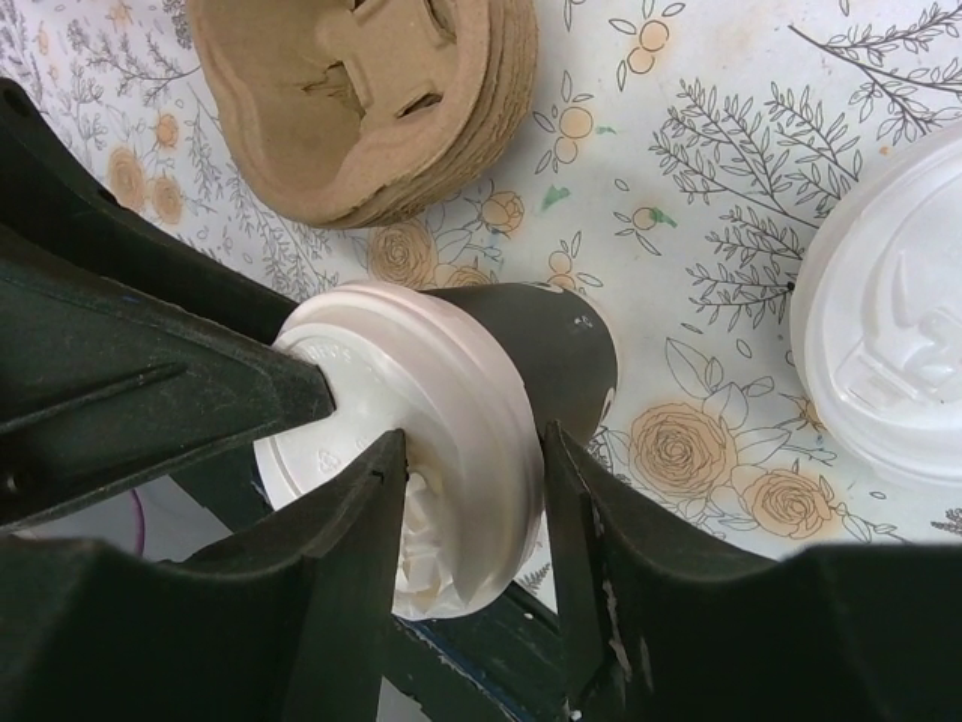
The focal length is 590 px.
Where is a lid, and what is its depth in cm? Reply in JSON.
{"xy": [409, 364], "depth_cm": 13.8}
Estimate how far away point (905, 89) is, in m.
0.16
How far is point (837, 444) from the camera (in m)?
0.20
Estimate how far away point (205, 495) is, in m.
0.42
